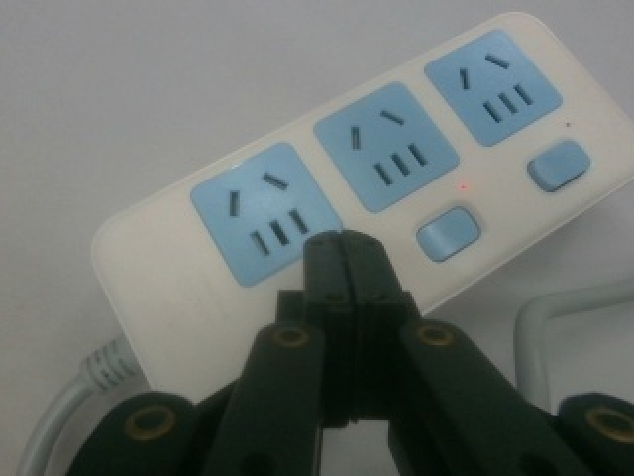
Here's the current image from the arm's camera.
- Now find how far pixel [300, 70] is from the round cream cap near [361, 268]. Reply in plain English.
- No round cream cap in view, so I can't say.
- At which pixel can you see the small red light, and how far away, in cm?
- [462, 185], 13.0 centimeters
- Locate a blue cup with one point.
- I don't see a blue cup.
- From where the camera stands, is pixel [109, 252] or pixel [131, 86] closer? Reply in plain English.
- pixel [109, 252]
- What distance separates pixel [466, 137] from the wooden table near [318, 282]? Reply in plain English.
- I can't see the wooden table here.
- Compute the depth of pixel [379, 282] in camera coordinates. Reply in plain English.
- 8.2 centimeters or so.
